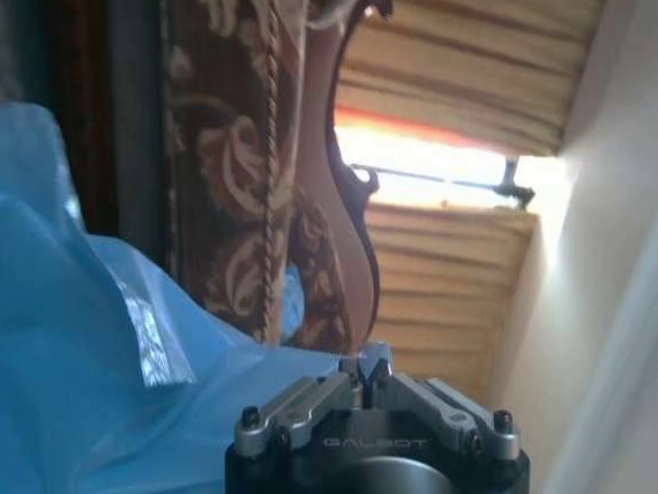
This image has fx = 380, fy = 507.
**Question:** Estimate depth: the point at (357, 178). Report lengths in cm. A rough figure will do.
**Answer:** Roughly 182 cm.

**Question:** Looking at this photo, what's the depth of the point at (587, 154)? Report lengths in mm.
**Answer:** Approximately 2291 mm.

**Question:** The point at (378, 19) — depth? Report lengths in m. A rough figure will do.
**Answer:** 2.13 m from the camera.

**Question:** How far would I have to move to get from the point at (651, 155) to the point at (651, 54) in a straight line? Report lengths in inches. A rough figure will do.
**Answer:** Around 16 in.

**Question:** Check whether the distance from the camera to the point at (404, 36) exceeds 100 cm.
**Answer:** Yes

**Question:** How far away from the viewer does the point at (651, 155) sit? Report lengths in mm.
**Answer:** The camera is 1897 mm from the point at (651, 155).

